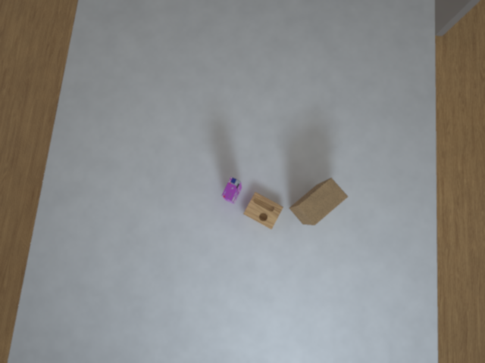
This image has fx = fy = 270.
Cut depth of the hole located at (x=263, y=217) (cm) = 1.9
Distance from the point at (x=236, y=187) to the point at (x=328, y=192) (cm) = 21.8
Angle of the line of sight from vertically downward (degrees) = 8
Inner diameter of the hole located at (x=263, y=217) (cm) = 2.3
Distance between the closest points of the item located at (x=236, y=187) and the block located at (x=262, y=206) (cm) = 3.6
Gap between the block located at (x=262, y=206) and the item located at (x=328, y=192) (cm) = 1.8
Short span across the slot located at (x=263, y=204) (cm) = 1.7
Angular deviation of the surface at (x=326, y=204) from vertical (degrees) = 90
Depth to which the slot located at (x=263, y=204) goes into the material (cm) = 1.0
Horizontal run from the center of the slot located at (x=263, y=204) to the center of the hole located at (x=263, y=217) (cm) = 3.5
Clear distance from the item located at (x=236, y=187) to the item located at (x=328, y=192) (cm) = 14.6
